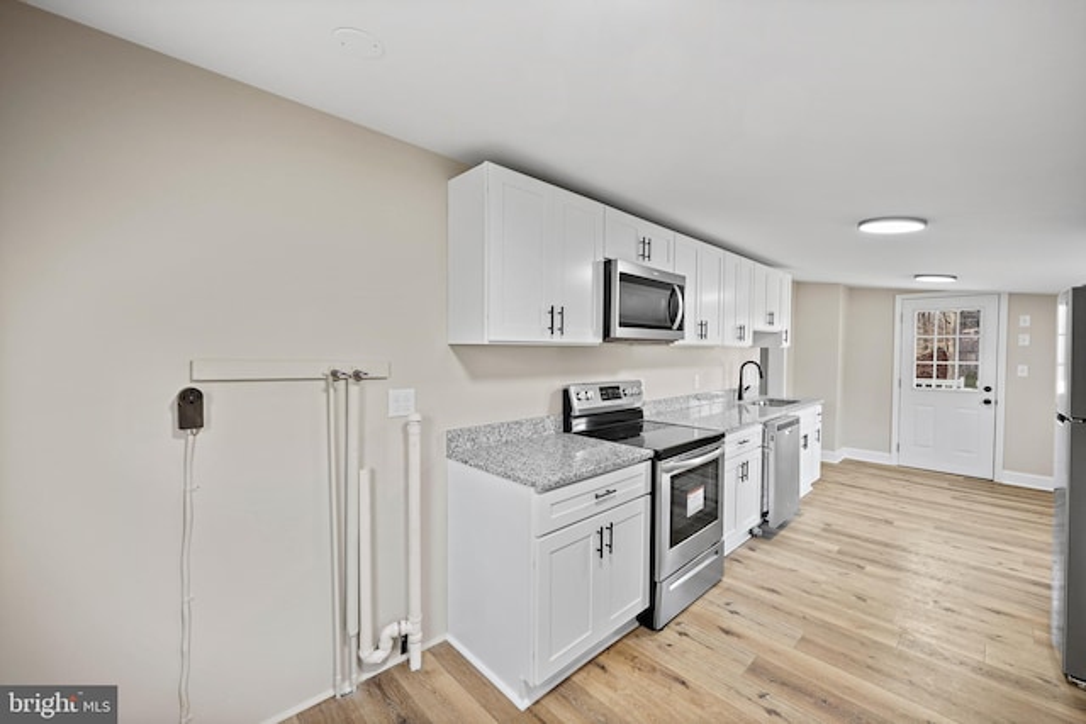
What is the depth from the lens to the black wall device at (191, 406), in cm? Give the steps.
Edge pixels: (190, 386), (190, 431)
Actual size across the line of sight ≈ 14.9 cm
Size in the image = 431 - 386 = 45 px
Focal length ≈ 480 px
Depth = focal length · actual size / size in the image = 480 · 14.9 / 45 = 158.9 cm
